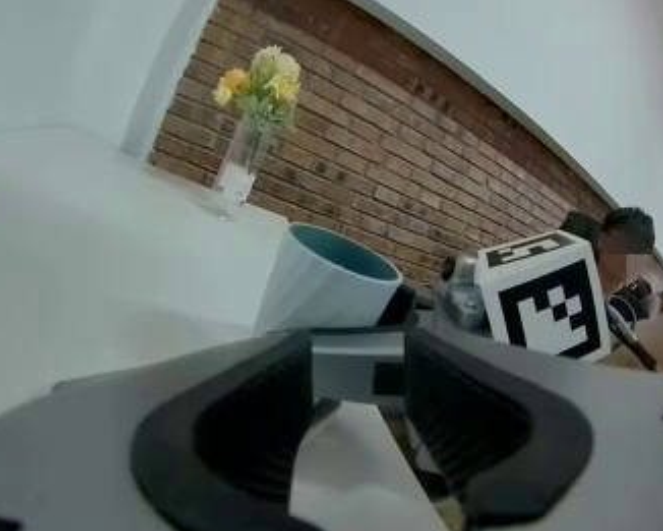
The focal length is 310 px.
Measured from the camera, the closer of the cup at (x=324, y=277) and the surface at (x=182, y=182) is the cup at (x=324, y=277).
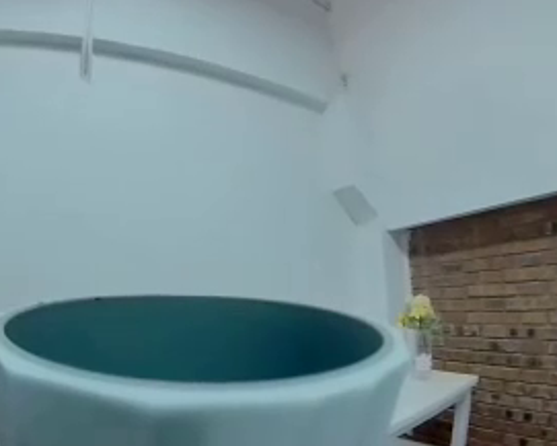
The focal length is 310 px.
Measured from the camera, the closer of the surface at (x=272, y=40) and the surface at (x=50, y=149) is the surface at (x=50, y=149).
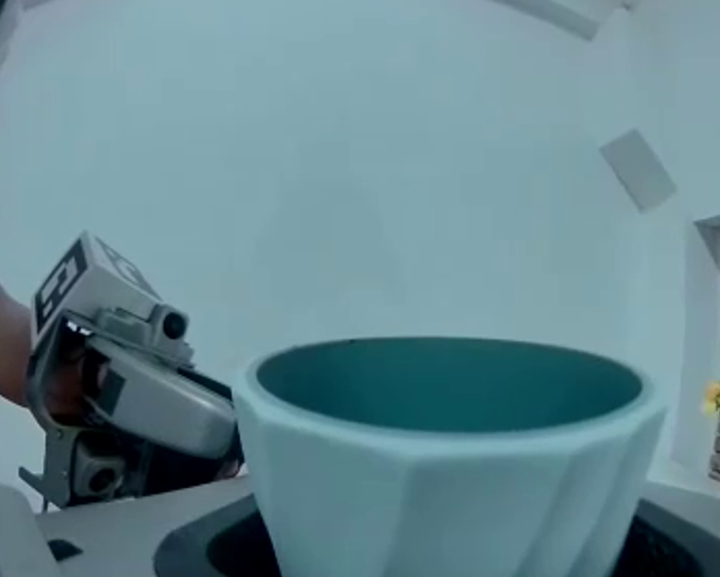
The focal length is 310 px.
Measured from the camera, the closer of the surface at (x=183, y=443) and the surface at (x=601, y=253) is the surface at (x=183, y=443).
